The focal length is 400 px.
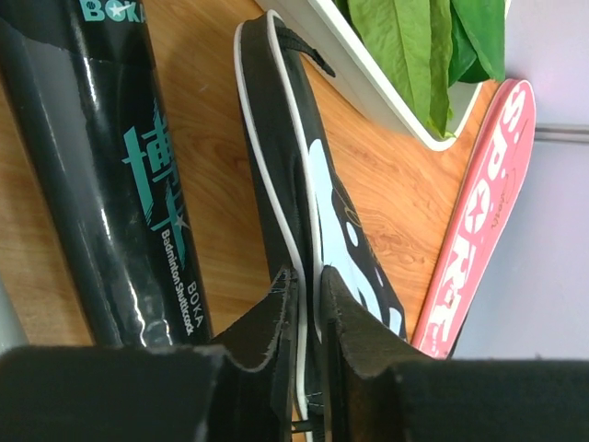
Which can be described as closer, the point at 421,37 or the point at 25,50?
the point at 25,50

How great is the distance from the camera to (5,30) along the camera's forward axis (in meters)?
0.15

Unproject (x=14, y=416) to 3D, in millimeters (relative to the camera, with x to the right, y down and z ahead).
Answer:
(-21, 15, 31)

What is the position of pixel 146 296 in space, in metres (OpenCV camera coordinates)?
(-0.075, 0.039, 0.205)

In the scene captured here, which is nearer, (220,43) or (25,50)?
(25,50)

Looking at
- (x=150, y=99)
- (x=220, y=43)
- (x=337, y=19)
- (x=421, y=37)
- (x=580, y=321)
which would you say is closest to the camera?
(x=150, y=99)

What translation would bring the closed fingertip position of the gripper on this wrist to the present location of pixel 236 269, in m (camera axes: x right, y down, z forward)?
(-0.053, 0.020, 0.175)

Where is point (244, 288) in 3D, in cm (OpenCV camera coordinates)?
(-4.1, 5.7, 33.4)

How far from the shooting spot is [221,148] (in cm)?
29.1

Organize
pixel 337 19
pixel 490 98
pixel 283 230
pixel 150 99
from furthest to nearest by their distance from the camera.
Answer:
1. pixel 490 98
2. pixel 337 19
3. pixel 150 99
4. pixel 283 230

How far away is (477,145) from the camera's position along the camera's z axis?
0.62 m

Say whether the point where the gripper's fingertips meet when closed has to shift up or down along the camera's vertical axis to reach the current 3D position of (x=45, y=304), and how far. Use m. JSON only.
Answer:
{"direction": "down", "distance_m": 0.029}

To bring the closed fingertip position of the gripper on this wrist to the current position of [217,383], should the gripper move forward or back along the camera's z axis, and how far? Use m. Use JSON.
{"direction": "back", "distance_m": 0.117}

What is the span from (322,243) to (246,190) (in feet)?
0.62

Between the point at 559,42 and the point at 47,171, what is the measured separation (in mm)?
673

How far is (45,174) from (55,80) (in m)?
0.04

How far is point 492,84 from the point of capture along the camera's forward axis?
624 millimetres

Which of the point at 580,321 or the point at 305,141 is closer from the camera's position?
the point at 305,141

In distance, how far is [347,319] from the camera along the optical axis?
0.09 meters

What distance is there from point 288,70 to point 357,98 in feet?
0.66

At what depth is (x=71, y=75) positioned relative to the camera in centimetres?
16.1

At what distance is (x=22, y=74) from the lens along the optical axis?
16.0 cm

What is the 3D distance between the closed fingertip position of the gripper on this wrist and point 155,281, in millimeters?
95

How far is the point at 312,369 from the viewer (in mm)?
126

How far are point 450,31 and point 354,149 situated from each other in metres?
0.13

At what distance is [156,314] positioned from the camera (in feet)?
0.69

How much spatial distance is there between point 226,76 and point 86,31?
0.13m
